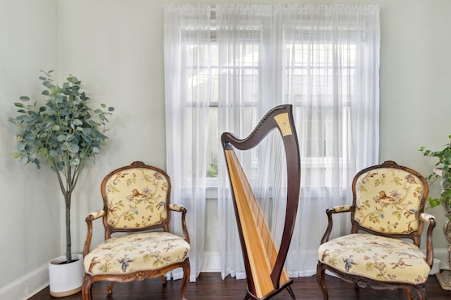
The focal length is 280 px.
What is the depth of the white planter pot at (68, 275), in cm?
220.5
